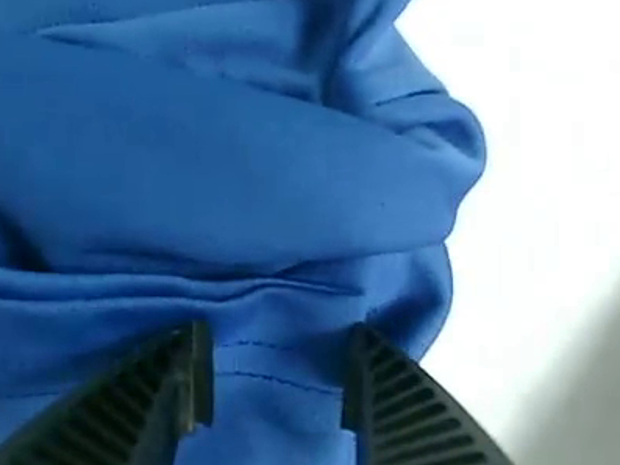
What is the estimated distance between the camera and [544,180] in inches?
6.42

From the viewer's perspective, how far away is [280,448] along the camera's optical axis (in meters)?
0.147

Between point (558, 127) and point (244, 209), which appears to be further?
point (558, 127)

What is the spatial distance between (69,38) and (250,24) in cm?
3.5

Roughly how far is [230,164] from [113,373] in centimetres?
4.2

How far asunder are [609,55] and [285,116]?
0.078m

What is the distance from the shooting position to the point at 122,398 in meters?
0.107

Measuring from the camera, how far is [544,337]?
0.170 meters

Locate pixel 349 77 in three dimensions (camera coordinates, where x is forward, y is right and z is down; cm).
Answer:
(13.5, 0.7, -2.9)

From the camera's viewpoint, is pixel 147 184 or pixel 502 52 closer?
pixel 147 184

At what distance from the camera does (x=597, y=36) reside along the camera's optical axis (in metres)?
0.158

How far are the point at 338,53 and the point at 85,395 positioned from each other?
0.078 m

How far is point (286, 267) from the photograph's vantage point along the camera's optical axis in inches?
5.36

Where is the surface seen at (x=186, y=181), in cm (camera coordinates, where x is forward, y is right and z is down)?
(12.8, -2.3, -0.9)

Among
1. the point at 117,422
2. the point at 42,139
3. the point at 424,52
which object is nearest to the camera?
the point at 117,422

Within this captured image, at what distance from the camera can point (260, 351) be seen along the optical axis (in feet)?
0.465

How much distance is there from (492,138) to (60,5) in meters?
0.095

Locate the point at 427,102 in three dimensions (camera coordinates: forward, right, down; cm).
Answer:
(13.7, 2.2, -2.5)

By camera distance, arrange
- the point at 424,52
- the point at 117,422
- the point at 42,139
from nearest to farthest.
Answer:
the point at 117,422
the point at 42,139
the point at 424,52

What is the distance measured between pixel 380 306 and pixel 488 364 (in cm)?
4.0

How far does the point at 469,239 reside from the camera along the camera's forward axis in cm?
16.4

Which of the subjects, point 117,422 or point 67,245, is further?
point 67,245

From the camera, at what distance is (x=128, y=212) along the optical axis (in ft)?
0.422
